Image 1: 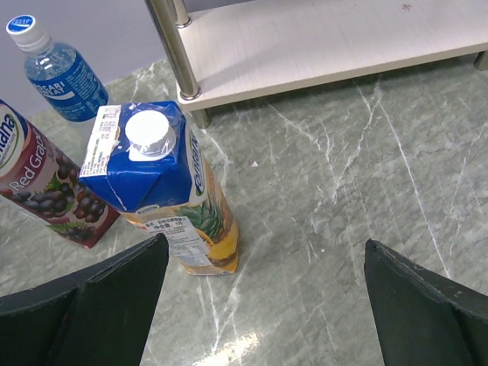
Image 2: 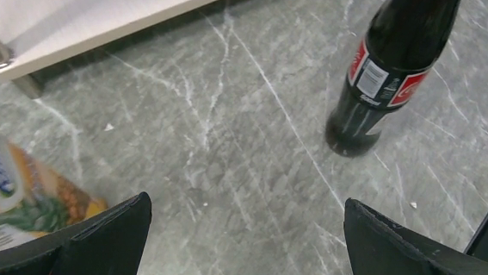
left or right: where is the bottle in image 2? right
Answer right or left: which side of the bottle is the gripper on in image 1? right
